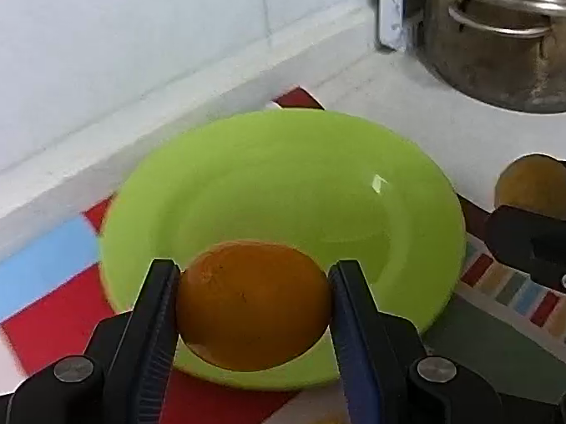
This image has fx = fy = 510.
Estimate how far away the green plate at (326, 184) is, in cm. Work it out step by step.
Real size ≈ 22.4 cm
Opposite edges: (111, 204), (463, 226)
Apparent size = √((463 − 111)² + (226 − 204)²) = 353 px
Depth = focal length × real size / apparent size = 510 × 22.4 / 353 = 32.4 cm
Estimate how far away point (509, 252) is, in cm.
13.3
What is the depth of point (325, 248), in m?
0.307
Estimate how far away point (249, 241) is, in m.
0.114
